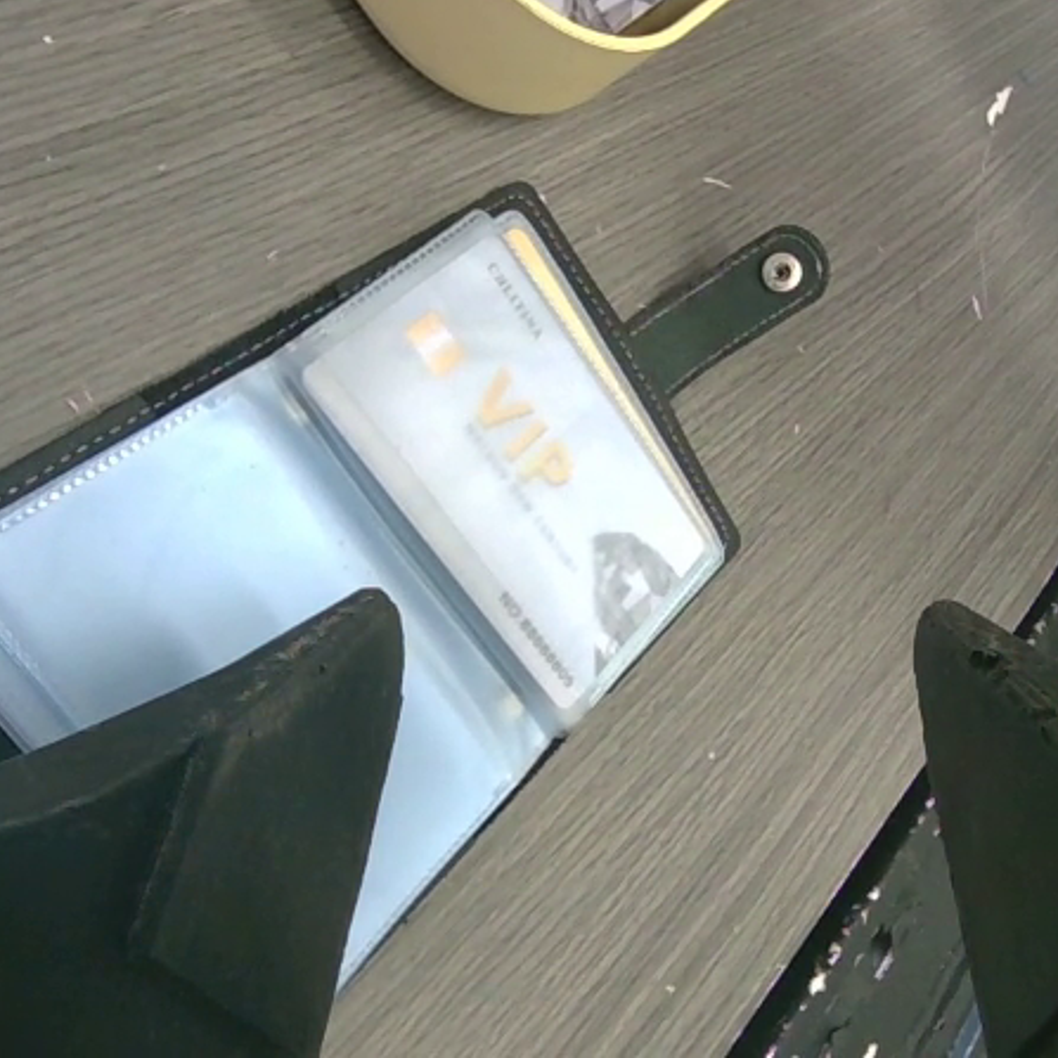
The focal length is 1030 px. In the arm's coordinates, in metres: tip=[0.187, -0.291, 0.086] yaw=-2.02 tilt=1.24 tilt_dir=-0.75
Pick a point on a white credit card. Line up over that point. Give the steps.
White credit card: at (467, 384)
Spot straight below the gripper: (442, 651)
Error right in the image ≈ -0.001 m
Error up in the image ≈ 0.052 m
Image right, in the arm's axes = (cos(yaw), sin(yaw)) = (cos(-2.02), sin(-2.02)) = (-0.434, -0.901)
Image up, in the arm's axes = (-sin(yaw), cos(yaw)) = (0.901, -0.434)
Move = error right × image right + error up × image up = -0.001 × (-0.434, -0.901) + 0.052 × (0.901, -0.434) = (0.047, -0.022) m
New position = tip + move = (0.187, -0.291) + (0.047, -0.022) = (0.234, -0.313) m
Length of the move = √(0.047² + (-0.022)²) = 0.052 m
Lined up before moving (within 0.02 m)? 0.052 ≥ 0.02, so no
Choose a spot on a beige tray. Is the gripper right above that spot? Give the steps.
Beige tray: at (486, 41)
Spot straight below the gripper: (442, 651)
Error right in the image ≈ -0.012 m (as if seen from straight overhead; perspective puts the point's pixel right of the landing spot)
Error up in the image ≈ 0.114 m
Image right, in the arm's axes = (cos(yaw), sin(yaw)) = (cos(-2.02), sin(-2.02)) = (-0.434, -0.901)
Image up, in the arm's axes = (-sin(yaw), cos(yaw)) = (0.901, -0.434)
Move = error right × image right + error up × image up = -0.012 × (-0.434, -0.901) + 0.114 × (0.901, -0.434) = (0.108, -0.039) m
New position = tip + move = (0.187, -0.291) + (0.108, -0.039) = (0.295, -0.330) m
Length of the move = √(0.108² + (-0.039)²) = 0.115 m
Lined up (within 0.02 m)? 0.115 ≥ 0.02, so no
